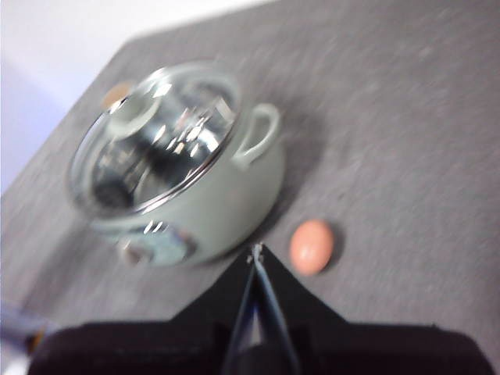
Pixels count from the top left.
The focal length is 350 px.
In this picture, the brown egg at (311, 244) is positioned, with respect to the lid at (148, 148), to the right.
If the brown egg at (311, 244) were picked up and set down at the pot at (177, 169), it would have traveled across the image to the left.
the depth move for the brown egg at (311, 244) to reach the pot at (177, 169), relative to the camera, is farther
